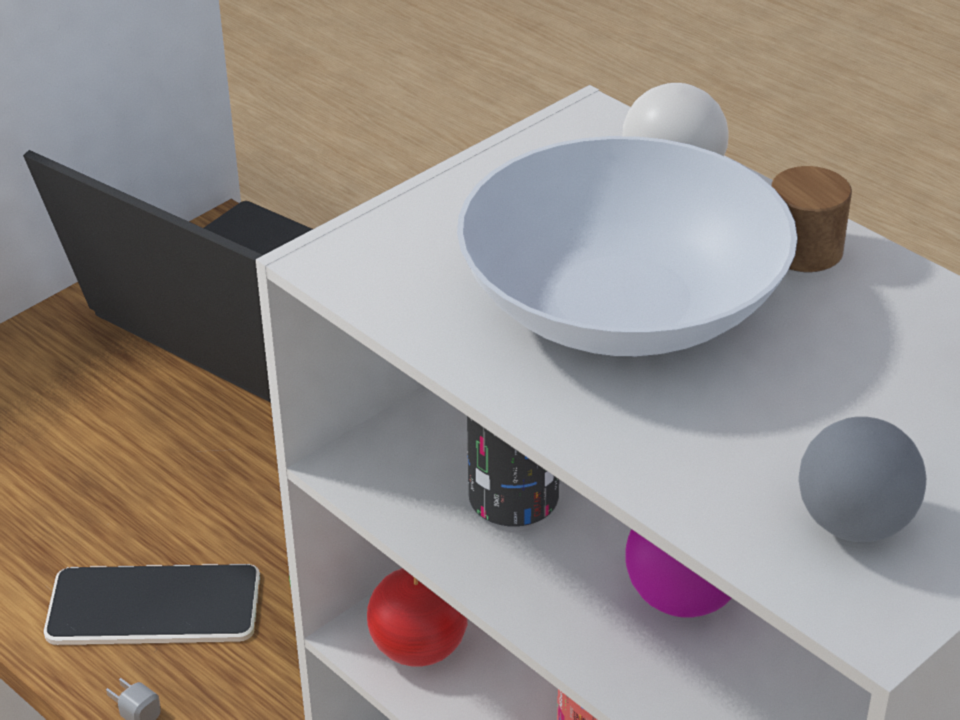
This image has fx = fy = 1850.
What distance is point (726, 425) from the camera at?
I'd say 90.8 centimetres.
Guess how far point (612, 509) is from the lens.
Around 86.8 centimetres.
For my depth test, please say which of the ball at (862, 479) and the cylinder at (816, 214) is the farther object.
The cylinder is more distant.
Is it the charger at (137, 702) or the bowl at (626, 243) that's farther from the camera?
It would be the charger.
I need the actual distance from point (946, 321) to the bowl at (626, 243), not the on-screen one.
Roughly 17.7 centimetres in a straight line.
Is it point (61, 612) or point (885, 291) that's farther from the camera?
point (61, 612)
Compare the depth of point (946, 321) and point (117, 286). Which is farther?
Point (117, 286) sits farther back.
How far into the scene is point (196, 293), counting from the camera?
Maybe 156.6 centimetres.
